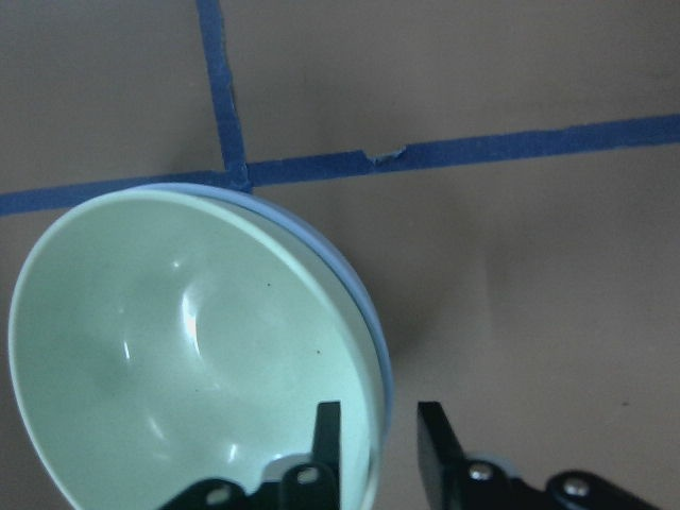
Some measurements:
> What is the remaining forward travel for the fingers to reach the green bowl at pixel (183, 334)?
The green bowl at pixel (183, 334) is 4.9 centimetres ahead.
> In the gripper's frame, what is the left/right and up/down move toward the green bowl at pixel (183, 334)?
To line the gripper up with the green bowl at pixel (183, 334) in its own frame, it should move 7.9 centimetres to the left and 2.1 centimetres up.
